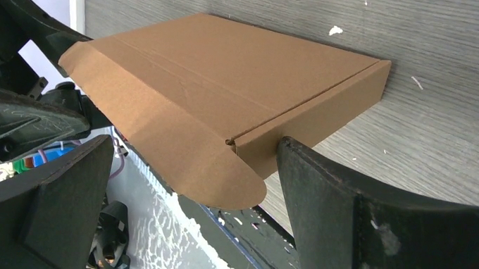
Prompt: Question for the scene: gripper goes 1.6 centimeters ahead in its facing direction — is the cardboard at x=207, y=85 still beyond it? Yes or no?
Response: yes

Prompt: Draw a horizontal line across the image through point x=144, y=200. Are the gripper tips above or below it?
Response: above

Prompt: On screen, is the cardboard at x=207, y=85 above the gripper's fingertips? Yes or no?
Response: yes

